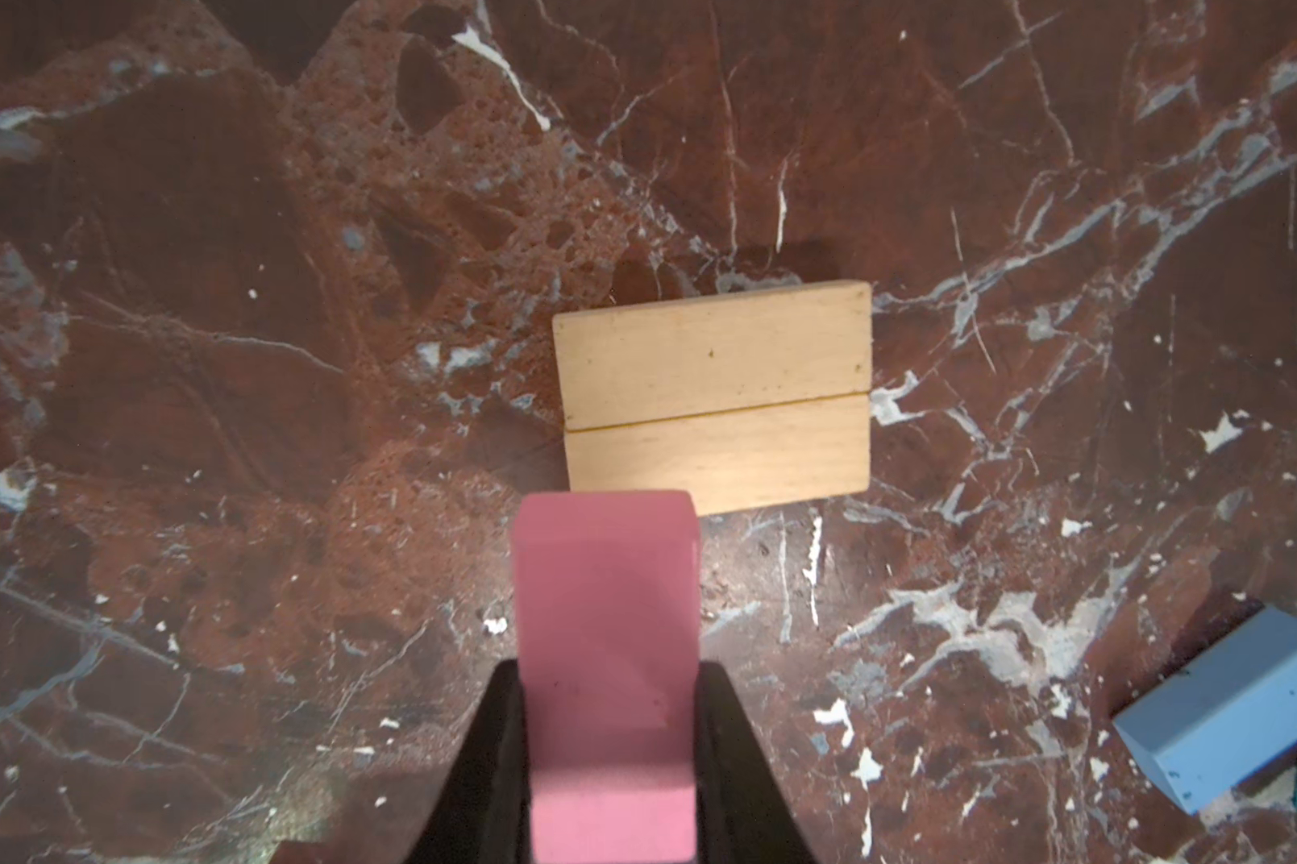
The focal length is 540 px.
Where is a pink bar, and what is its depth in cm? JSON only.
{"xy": [607, 550], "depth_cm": 8.2}
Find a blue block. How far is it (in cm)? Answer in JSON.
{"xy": [1268, 684], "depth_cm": 16.2}
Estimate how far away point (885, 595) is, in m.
0.162
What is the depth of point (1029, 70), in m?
0.134
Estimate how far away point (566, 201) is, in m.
0.131
